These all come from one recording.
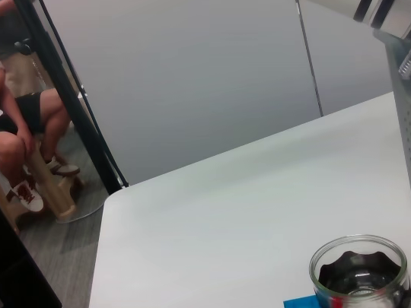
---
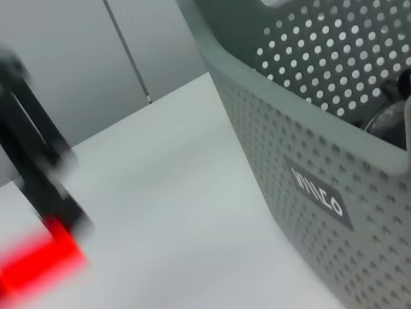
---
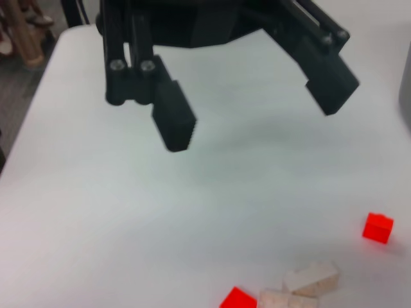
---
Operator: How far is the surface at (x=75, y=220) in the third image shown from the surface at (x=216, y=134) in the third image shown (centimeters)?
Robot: About 13.6cm apart.
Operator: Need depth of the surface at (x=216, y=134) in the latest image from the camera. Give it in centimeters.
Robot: It's roughly 34.1cm from the lens.
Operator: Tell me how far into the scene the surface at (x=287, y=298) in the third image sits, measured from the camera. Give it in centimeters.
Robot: The surface at (x=287, y=298) in the third image sits about 21.4cm away.
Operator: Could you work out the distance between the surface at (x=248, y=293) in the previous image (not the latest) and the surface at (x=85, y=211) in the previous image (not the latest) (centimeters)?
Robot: Just about 20.3cm.
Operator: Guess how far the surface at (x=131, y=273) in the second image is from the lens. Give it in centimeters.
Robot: Its depth is about 51.4cm.
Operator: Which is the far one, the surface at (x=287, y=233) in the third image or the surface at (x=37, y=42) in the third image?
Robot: My answer is the surface at (x=37, y=42) in the third image.
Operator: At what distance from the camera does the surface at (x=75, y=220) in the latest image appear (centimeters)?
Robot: Estimated at 27.7cm.
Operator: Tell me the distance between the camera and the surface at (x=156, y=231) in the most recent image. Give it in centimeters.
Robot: That's 26.4cm.
